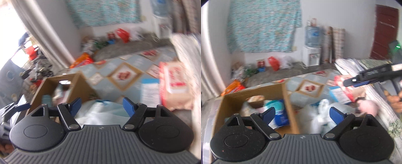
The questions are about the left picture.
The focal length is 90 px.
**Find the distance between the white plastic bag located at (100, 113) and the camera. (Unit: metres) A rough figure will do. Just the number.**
0.24

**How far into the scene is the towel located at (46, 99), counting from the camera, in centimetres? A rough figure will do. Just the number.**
46

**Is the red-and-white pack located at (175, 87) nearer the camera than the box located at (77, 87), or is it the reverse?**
red-and-white pack

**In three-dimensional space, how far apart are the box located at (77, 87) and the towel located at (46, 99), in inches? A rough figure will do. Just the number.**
10

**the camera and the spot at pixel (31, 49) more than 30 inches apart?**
yes

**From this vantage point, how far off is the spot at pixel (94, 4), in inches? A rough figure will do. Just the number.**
49

